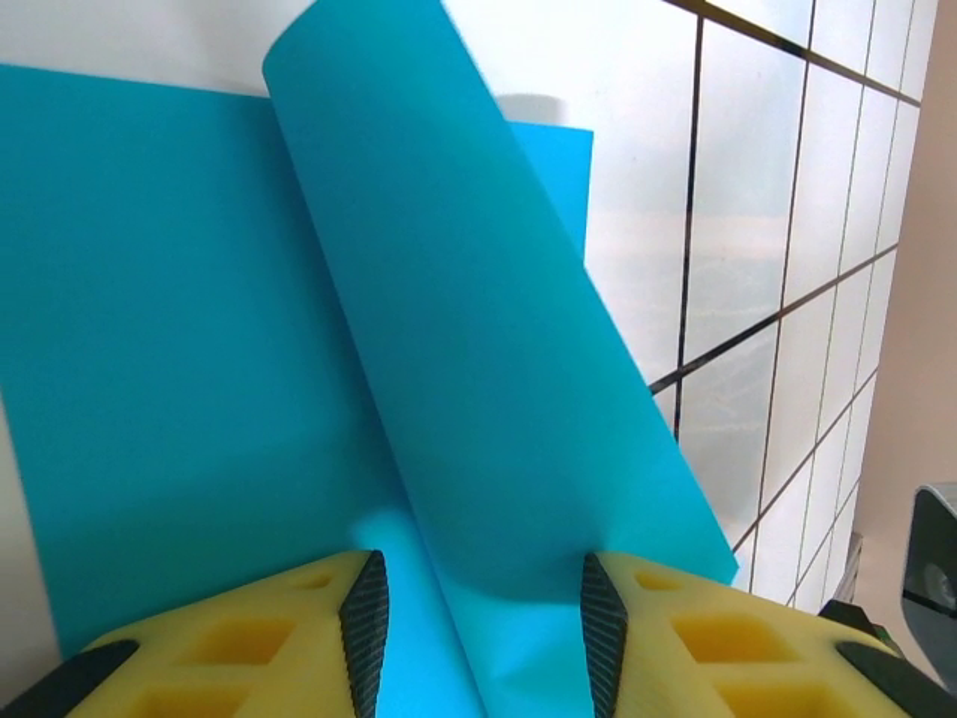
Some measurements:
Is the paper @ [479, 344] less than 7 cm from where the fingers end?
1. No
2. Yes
2.
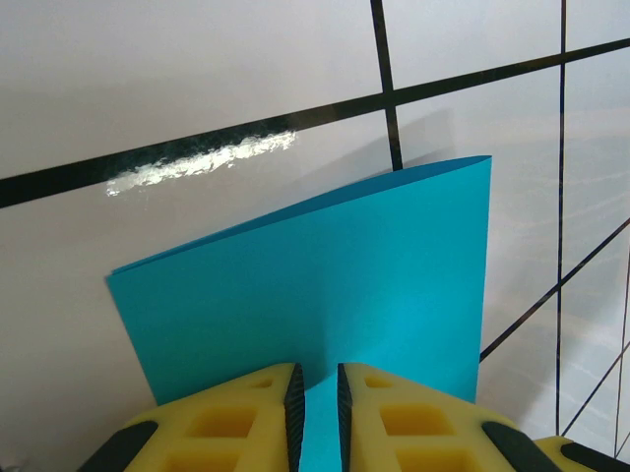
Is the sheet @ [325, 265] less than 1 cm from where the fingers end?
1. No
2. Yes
1.
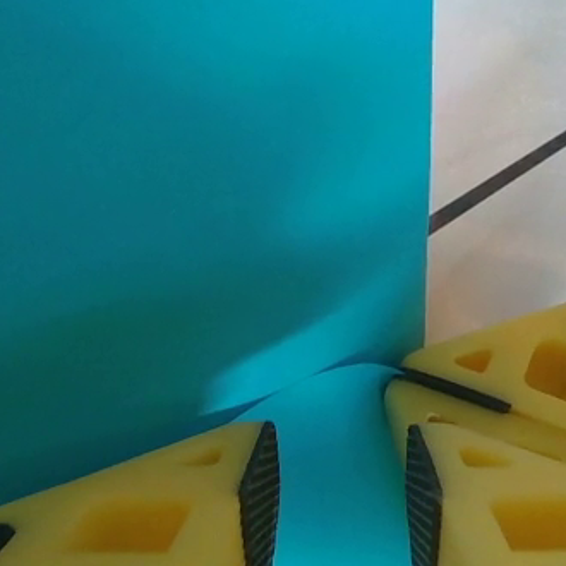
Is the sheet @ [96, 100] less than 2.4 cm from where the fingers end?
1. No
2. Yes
1.
